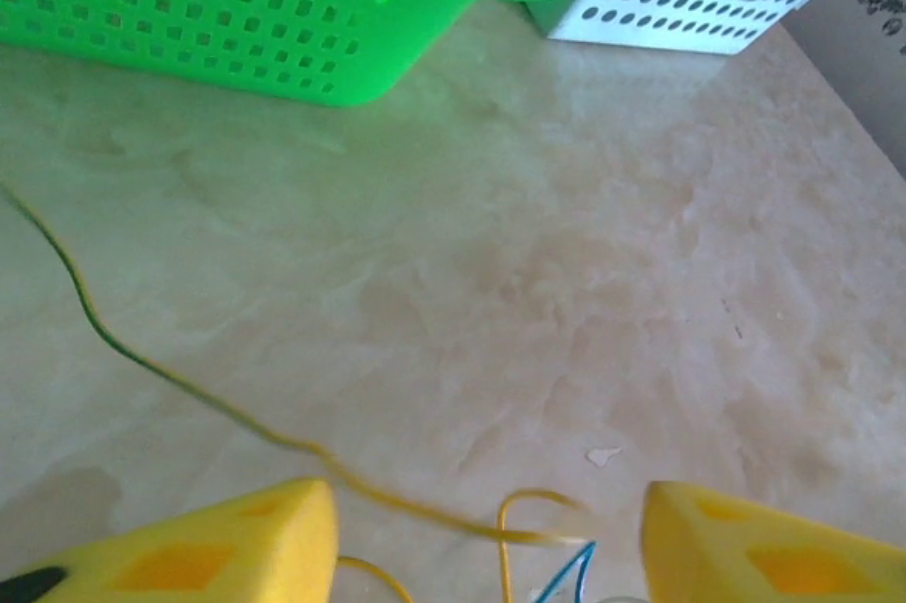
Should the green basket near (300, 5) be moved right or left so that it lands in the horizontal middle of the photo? Right
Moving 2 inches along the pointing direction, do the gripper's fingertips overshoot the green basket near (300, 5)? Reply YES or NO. NO
